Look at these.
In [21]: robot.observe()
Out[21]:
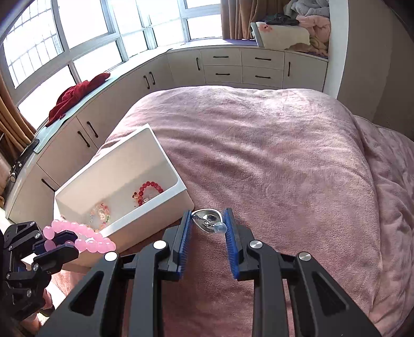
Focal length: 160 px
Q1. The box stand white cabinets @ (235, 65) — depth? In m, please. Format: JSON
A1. {"result_m": 1.184}

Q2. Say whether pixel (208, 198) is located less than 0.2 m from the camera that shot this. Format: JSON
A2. {"result": false}

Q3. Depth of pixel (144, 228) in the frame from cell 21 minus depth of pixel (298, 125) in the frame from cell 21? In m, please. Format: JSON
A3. {"result_m": -0.098}

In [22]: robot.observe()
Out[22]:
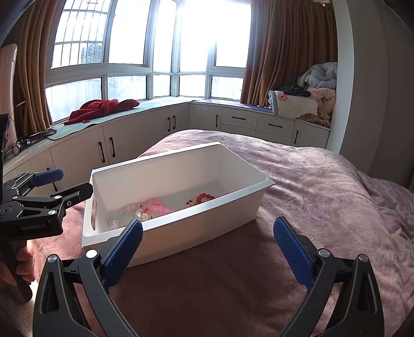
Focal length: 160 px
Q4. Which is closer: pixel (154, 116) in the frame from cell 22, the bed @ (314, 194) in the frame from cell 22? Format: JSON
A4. {"result": "bed @ (314, 194) in the frame from cell 22"}

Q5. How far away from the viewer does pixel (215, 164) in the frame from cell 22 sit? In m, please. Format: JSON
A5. {"result_m": 0.392}

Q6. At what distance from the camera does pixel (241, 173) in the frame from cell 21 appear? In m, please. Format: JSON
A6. {"result_m": 0.317}

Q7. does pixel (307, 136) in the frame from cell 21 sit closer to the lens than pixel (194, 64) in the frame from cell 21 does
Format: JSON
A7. {"result": true}

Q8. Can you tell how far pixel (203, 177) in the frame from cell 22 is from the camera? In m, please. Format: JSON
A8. {"result_m": 0.396}

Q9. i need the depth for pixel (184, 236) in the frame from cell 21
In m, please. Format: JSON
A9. {"result_m": 0.089}

